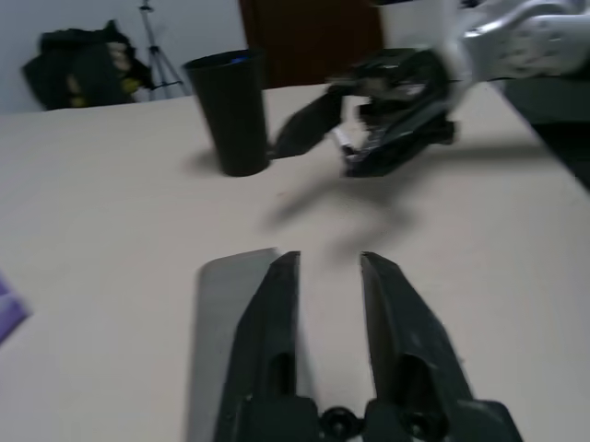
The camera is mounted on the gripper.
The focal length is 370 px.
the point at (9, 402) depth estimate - 0.20 metres
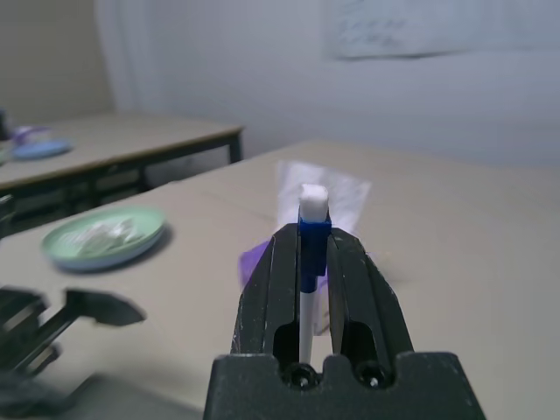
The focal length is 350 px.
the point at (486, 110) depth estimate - 1.14 metres
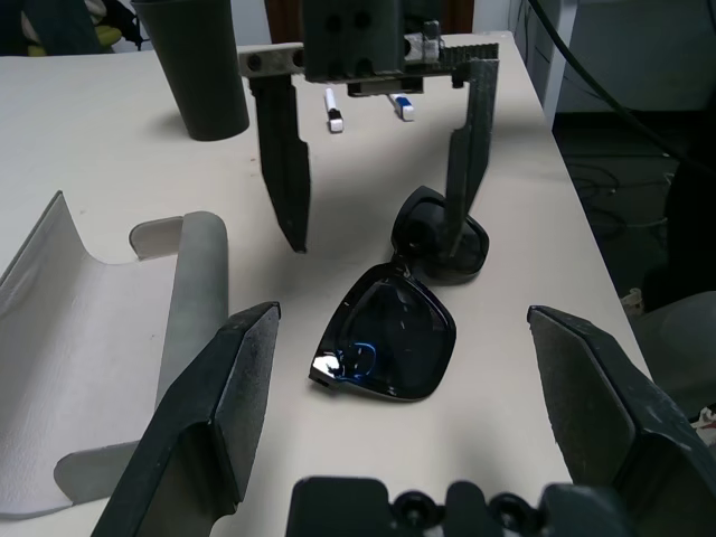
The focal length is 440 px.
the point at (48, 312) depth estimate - 0.21 metres
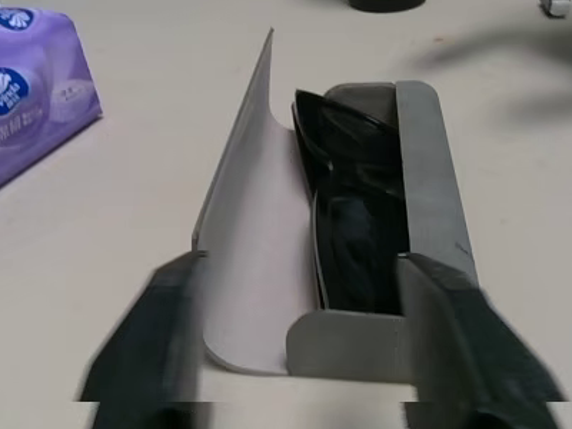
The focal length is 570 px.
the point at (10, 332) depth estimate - 0.19 metres
